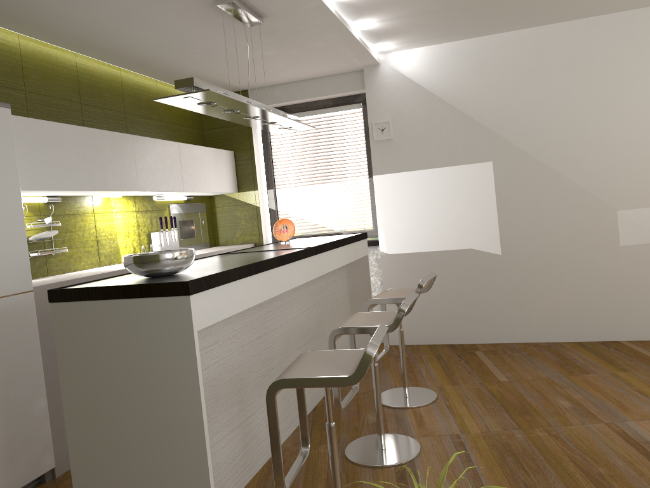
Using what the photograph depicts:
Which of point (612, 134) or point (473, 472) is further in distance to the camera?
point (612, 134)

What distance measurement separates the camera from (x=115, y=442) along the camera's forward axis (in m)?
2.27

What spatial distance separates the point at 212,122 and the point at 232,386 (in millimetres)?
3784

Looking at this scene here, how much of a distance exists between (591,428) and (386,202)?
278 cm

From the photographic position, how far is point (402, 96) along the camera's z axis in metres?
5.22

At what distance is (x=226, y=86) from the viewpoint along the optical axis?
18.2 feet

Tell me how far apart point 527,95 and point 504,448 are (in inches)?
124

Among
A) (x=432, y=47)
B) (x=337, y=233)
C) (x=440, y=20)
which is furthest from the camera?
(x=337, y=233)

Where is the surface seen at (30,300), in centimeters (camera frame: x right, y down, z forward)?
(-161, 31, 307)

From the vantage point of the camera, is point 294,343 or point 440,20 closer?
point 294,343

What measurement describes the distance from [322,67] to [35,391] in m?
3.58

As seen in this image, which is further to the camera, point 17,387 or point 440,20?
point 440,20

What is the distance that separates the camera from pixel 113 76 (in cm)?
463

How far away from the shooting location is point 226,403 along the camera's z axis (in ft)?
8.96

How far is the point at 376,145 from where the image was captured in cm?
533

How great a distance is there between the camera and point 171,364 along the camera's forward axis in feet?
7.08

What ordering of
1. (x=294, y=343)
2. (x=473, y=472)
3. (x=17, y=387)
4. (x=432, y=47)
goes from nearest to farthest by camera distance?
(x=473, y=472) < (x=17, y=387) < (x=294, y=343) < (x=432, y=47)

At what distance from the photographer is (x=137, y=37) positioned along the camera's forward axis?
391 centimetres

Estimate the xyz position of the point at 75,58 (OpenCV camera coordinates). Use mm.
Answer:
(-1868, -1392, 4220)

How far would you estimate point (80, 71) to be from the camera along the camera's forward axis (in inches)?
167

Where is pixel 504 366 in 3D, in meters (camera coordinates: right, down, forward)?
(1.41, 0.97, 4.43)

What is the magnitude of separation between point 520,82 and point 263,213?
9.14 feet

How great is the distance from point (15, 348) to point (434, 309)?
3542mm
